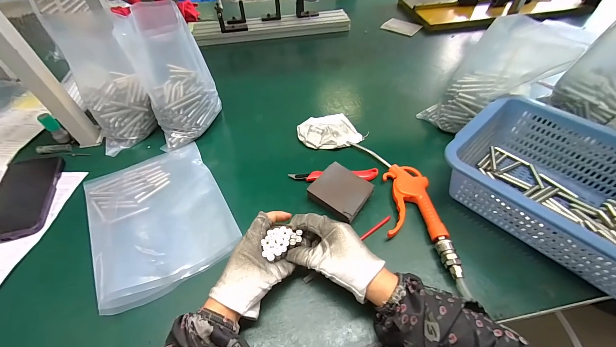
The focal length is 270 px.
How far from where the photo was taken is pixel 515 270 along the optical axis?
0.36 metres

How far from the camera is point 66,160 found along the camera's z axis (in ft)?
1.68

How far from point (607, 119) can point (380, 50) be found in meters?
0.58

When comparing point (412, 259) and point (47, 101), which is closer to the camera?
point (412, 259)

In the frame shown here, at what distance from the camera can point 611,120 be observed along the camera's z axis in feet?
1.50

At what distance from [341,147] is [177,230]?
31.3cm

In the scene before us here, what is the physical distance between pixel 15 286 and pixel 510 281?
2.208 ft

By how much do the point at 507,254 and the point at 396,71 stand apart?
20.40 inches

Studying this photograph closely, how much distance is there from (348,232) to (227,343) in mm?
168

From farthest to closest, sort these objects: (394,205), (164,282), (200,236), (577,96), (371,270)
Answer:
(577,96) > (394,205) > (200,236) > (164,282) > (371,270)

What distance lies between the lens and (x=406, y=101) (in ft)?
2.07

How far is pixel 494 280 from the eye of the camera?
1.152ft

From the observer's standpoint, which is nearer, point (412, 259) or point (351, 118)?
point (412, 259)

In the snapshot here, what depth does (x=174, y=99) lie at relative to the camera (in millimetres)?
496

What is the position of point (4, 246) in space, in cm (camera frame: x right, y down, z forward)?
(-45.1, 10.8, 39.9)

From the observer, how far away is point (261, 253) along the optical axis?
0.32m

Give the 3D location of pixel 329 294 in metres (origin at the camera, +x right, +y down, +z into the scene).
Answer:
(0.027, 0.154, 0.343)

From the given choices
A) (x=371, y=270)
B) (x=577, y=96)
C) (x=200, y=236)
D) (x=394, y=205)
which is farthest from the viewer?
(x=577, y=96)

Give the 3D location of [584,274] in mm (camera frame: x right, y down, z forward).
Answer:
(345, 126, 335)

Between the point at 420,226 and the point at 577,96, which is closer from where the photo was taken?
the point at 420,226

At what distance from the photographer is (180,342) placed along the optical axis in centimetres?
25.8

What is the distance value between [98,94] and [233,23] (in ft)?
1.67

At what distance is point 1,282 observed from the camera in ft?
1.20
